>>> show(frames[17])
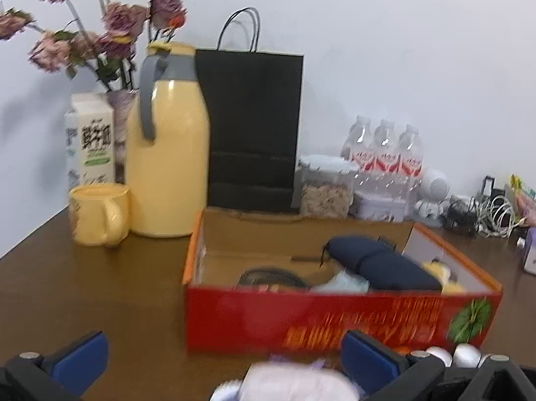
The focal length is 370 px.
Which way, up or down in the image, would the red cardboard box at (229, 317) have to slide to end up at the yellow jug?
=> Up
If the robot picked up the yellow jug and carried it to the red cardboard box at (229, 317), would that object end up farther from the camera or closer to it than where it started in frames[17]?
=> Closer
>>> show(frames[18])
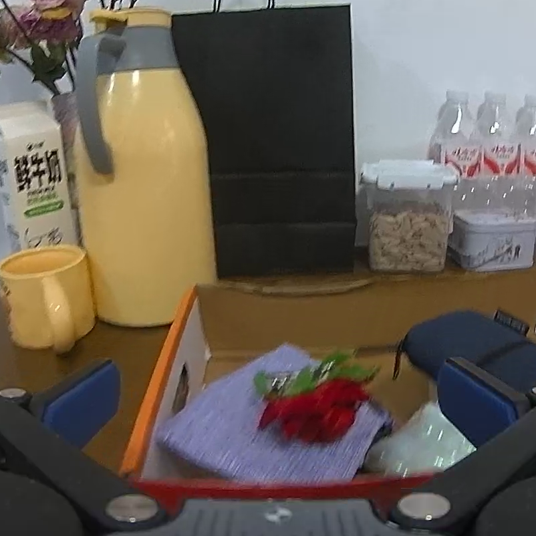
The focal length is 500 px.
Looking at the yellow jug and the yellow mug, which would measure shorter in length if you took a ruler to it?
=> The yellow mug
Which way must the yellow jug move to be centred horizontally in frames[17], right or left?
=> Right
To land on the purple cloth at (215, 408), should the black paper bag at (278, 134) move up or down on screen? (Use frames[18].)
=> Down
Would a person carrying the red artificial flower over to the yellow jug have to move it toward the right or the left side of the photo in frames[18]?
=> Left
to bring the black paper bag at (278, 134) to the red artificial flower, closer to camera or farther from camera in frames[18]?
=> Closer
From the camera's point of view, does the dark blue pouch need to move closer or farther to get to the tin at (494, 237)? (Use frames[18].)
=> Farther
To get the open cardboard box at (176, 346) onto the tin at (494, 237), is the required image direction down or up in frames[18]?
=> Up
